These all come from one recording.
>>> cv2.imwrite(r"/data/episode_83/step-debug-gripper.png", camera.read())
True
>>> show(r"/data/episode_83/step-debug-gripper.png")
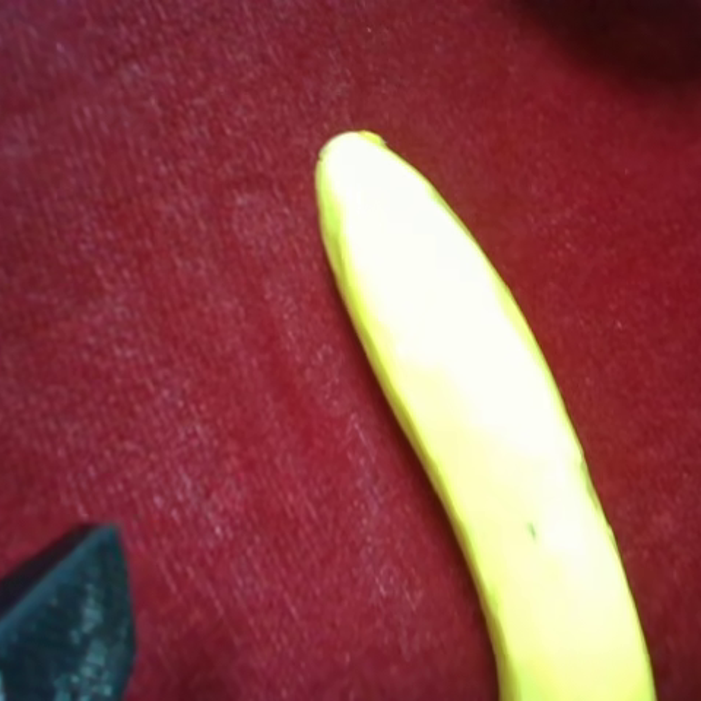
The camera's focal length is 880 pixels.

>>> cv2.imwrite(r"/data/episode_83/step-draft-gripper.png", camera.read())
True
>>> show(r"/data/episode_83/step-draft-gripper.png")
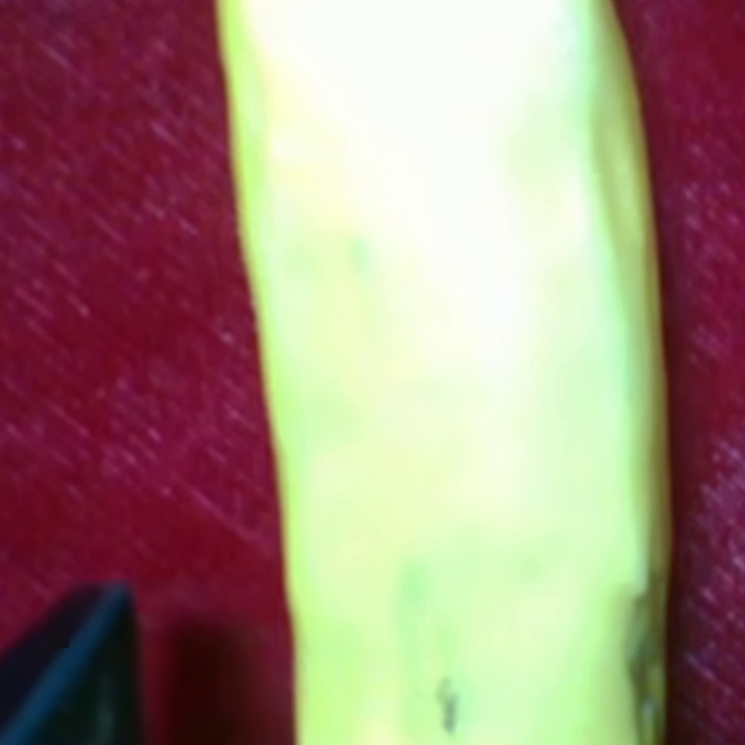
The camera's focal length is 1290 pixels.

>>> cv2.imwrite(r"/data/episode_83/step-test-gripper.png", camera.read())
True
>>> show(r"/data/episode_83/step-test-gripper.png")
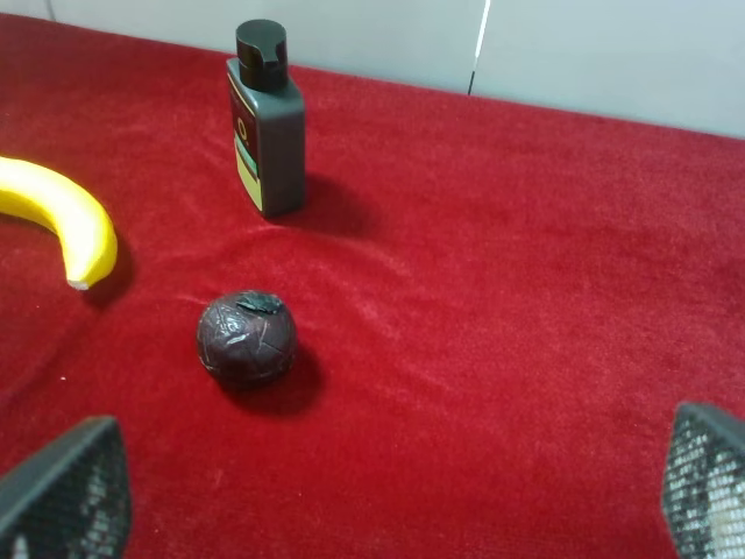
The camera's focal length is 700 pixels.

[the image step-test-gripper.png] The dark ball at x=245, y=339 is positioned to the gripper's left.
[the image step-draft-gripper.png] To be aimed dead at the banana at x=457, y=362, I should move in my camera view up.
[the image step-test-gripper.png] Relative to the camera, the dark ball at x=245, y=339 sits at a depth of 0.39 m.
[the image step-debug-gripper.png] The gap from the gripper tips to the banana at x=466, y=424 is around 0.05 m.
